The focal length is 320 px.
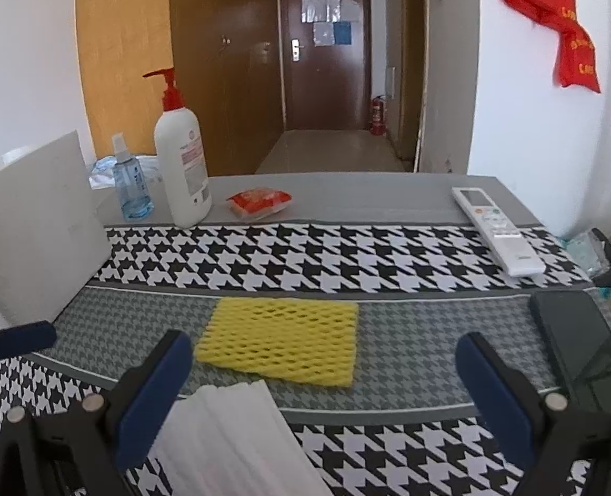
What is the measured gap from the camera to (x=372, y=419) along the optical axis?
0.584 feet

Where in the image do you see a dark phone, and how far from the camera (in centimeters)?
(581, 352), 17.3 centimeters

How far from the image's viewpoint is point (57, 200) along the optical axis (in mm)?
254

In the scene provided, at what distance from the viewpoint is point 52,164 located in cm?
24.1

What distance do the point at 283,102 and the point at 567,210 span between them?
3.225m

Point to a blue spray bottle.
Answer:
(131, 183)

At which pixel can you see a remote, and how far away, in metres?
(499, 231), 0.309 metres

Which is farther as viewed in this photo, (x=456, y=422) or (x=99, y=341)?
(x=99, y=341)

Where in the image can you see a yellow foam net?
(281, 338)

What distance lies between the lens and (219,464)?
154mm

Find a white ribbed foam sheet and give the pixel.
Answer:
(244, 467)

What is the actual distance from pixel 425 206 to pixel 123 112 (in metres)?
1.529

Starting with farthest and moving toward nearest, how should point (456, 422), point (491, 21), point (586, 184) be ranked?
point (586, 184) → point (491, 21) → point (456, 422)

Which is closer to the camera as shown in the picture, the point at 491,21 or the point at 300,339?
the point at 300,339

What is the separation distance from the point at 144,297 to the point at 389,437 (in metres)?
0.249

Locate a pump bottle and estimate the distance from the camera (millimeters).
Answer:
(181,168), 352 millimeters

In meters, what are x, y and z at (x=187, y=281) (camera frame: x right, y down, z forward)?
(-0.118, 0.034, 0.305)

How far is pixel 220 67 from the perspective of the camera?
169.9 centimetres

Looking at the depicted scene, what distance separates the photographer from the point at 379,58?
315.1 centimetres

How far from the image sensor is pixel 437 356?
0.696ft

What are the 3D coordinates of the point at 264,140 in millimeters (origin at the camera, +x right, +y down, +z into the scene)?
(-383, -996, 2865)

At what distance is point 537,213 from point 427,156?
79.8 cm

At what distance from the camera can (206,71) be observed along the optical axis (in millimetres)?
1517
